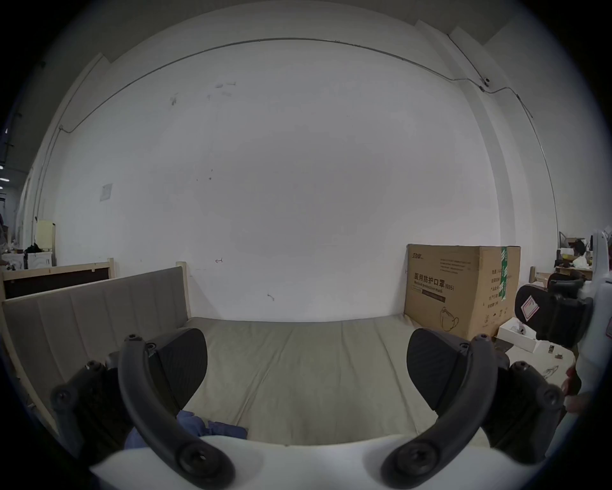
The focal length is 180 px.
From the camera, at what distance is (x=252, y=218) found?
1.078m

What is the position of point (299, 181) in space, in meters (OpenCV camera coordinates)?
(-0.045, -0.400, 1.092)

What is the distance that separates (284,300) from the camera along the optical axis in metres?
1.094

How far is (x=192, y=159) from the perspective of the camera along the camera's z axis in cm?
104.3

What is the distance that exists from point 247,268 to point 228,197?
0.472m

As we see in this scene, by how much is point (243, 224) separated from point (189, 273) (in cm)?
51.1

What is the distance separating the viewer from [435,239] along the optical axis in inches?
45.28

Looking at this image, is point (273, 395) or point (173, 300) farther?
point (173, 300)

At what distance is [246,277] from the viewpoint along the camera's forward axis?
1080mm

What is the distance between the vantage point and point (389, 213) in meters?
1.129

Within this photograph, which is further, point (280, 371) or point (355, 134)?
point (355, 134)

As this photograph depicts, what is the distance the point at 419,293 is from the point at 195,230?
1503 mm

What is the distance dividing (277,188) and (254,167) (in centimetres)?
21.7

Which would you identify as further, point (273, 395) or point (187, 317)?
point (187, 317)

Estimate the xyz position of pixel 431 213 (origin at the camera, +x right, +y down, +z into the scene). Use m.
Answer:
(0.942, -0.240, 1.142)

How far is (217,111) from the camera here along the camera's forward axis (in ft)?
3.428

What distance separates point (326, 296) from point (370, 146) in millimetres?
1067

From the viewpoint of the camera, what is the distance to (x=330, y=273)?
3.642 ft

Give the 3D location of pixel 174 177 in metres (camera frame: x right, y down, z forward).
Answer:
(-0.958, -0.496, 1.037)

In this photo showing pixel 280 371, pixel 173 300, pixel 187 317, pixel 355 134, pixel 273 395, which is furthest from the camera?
pixel 355 134

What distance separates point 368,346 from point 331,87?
1.785 metres

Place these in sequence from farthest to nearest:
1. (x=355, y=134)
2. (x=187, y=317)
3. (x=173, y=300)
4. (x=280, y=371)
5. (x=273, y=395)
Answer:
1. (x=355, y=134)
2. (x=187, y=317)
3. (x=173, y=300)
4. (x=280, y=371)
5. (x=273, y=395)

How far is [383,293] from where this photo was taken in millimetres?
1133
